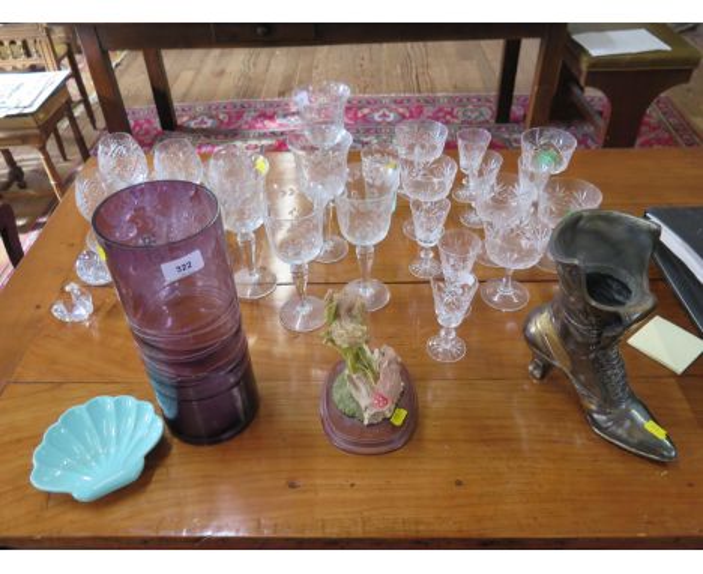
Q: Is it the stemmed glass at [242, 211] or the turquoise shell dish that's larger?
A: the stemmed glass
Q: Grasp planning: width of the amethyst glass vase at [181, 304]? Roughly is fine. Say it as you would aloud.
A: four inches
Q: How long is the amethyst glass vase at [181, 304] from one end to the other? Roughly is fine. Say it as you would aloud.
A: nine inches
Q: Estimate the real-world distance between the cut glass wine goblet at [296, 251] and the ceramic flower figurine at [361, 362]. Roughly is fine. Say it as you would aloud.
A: six inches
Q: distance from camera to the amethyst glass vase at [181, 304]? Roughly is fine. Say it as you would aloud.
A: thirty-one inches
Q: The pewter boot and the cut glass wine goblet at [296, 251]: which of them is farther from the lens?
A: the cut glass wine goblet
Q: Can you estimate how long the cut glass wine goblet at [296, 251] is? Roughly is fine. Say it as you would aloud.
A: six inches
